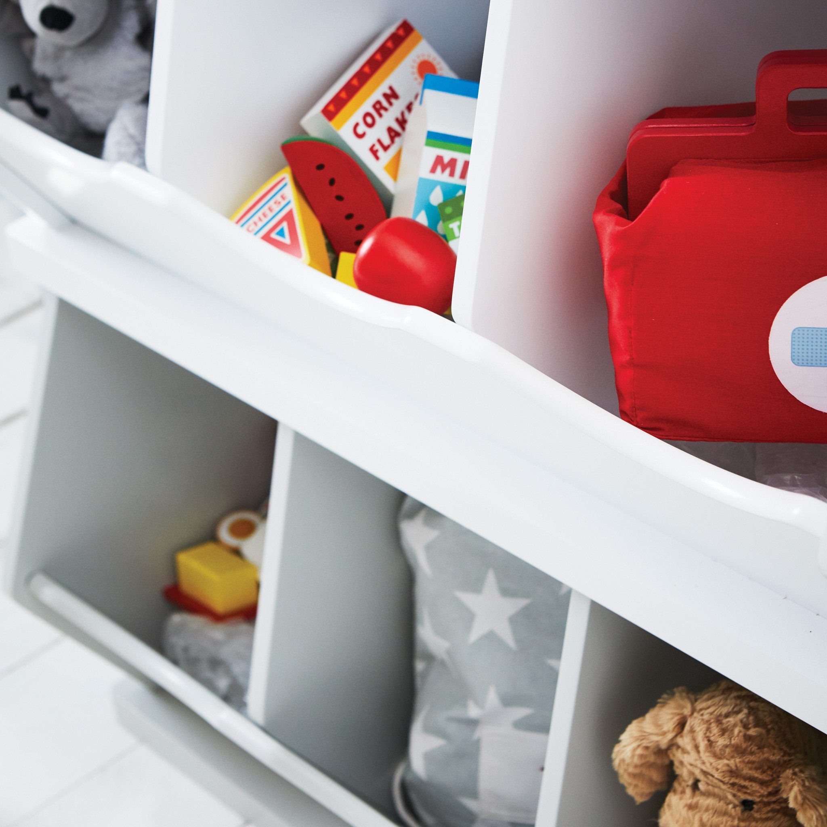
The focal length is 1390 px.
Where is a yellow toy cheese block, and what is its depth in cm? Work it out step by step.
Location: (285, 221)
Edges: (256, 191), (330, 273)
Size in the image = sqrt((330 - 256)^2 + (273 - 191)^2) = 110 px
Actual size: about 6.8 cm
Depth = focal length * actual size / size in the image = 1390 * 6.8 / 110 = 85.9 cm
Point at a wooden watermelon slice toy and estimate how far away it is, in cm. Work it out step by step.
Location: (335, 191)
Edges: (299, 136), (365, 236)
Size in the image = sqrt((365 - 299)^2 + (236 - 136)^2) = 120 px
Actual size: about 7.4 cm
Depth = focal length * actual size / size in the image = 1390 * 7.4 / 120 = 85.7 cm
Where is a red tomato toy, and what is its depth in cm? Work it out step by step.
Location: (406, 265)
Edges: (360, 245), (453, 286)
Size in the image = sqrt((453 - 360)^2 + (286 - 245)^2) = 102 px
Actual size: about 5.7 cm
Depth = focal length * actual size / size in the image = 1390 * 5.7 / 102 = 77.7 cm
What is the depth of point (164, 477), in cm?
112.7
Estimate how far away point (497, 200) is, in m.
0.715
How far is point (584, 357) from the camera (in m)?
0.799
